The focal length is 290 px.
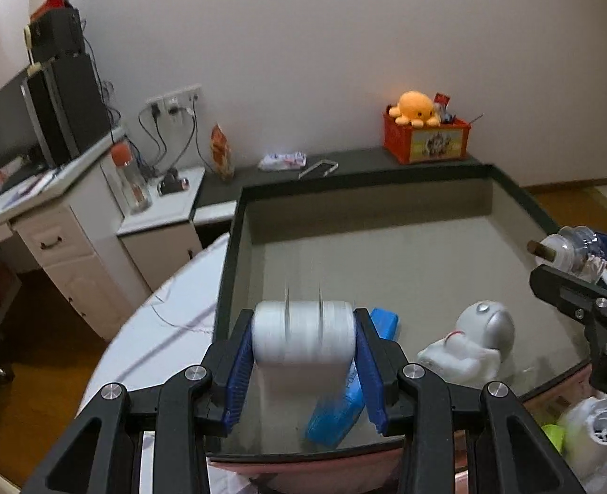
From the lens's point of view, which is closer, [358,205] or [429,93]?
[358,205]

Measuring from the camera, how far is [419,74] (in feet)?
3.38

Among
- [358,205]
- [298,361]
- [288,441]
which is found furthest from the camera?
[358,205]

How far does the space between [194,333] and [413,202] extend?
0.24 meters

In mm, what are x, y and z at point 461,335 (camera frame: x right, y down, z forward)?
(87, 49, 138)

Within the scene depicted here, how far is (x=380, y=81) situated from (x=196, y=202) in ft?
2.92

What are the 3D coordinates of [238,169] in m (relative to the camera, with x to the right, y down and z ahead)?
(-0.278, -0.331, 1.190)

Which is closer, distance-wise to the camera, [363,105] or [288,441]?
[288,441]

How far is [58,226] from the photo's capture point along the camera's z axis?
2.134ft

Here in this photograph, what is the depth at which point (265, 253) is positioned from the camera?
0.910 ft

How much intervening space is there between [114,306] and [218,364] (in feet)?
3.54

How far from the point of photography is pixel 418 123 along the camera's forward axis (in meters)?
0.95

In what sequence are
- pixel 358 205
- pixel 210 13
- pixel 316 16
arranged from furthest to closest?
pixel 316 16 → pixel 210 13 → pixel 358 205

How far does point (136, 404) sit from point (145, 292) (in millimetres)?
1144

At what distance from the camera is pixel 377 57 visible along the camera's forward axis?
3.204 feet

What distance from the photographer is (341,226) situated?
0.953 feet

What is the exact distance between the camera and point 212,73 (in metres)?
0.94

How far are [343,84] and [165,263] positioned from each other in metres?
0.99

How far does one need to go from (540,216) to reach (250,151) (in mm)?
1136

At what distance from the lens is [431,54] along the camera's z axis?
972 mm

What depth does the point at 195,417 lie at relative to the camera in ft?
0.20

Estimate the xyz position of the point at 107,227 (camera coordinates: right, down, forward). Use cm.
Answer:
(-67.2, -6.3, 83.2)
